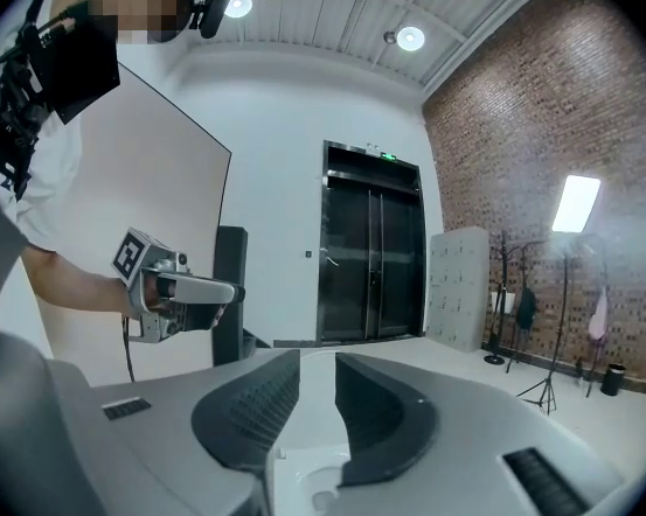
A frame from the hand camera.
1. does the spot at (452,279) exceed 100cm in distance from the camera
Yep
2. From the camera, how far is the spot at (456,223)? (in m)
It's about 2.799m away.
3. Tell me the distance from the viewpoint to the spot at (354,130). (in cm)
Maybe 281.7cm.
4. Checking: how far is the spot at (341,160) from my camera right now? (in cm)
I'd estimate 281.3cm.
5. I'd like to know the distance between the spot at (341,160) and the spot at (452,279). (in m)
It comes to 2.663m.
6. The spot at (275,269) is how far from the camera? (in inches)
The spot at (275,269) sits about 92.3in away.
